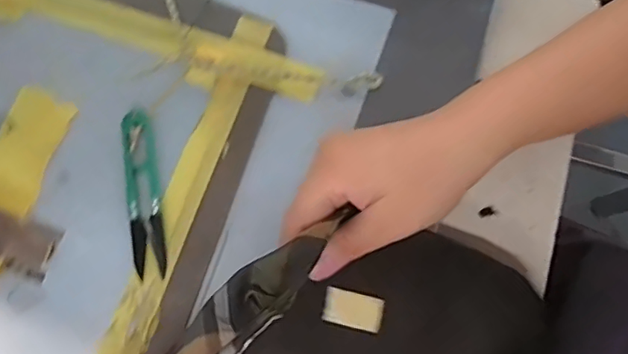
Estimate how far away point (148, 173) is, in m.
0.34
